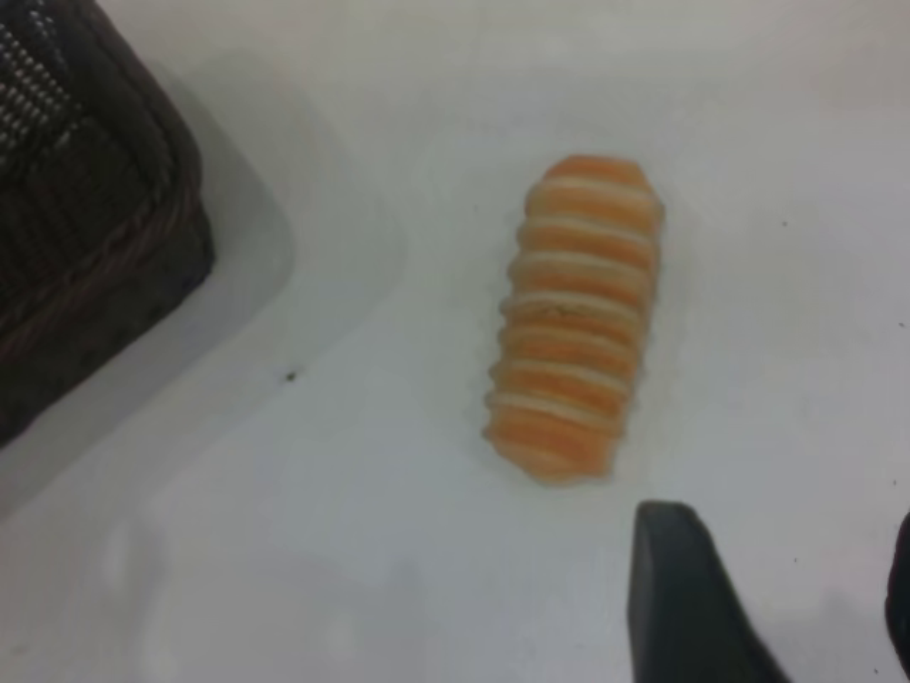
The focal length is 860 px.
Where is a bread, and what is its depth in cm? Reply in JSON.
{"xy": [577, 322], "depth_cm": 35.6}
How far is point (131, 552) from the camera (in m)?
0.42
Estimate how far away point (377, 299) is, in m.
0.43
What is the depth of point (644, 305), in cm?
36.9
